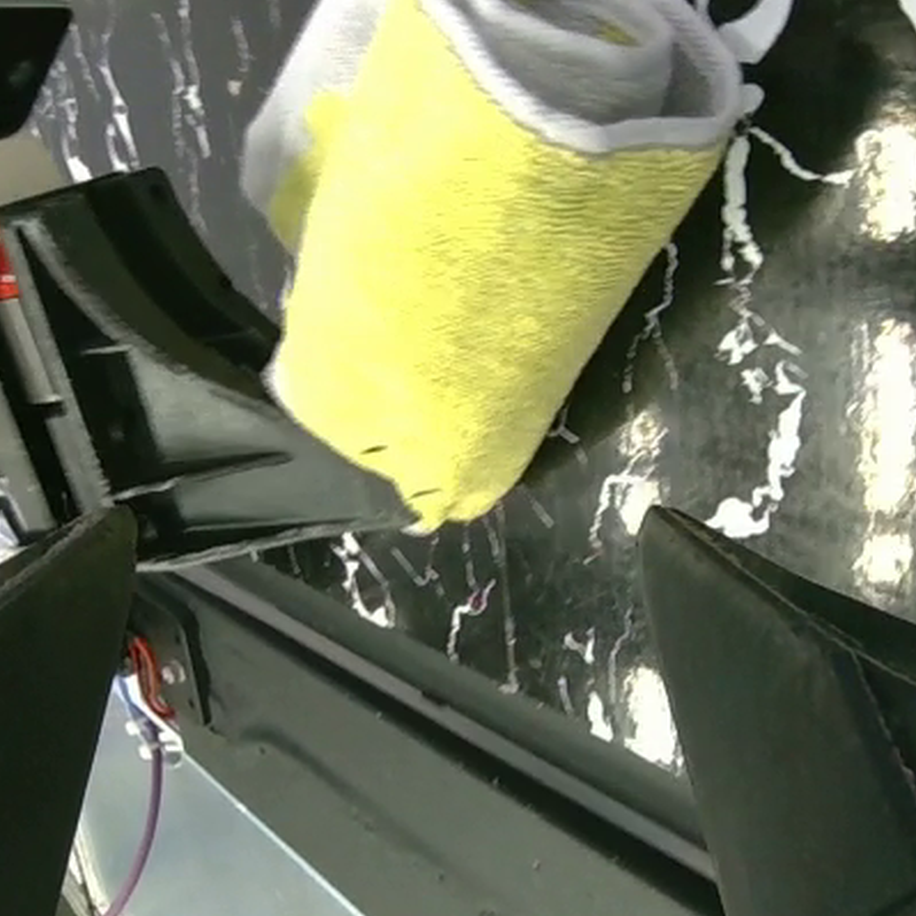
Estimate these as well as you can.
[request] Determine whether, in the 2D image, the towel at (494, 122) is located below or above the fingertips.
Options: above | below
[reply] above
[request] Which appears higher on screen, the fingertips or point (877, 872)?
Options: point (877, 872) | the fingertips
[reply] the fingertips
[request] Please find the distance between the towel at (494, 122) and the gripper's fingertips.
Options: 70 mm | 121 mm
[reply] 70 mm
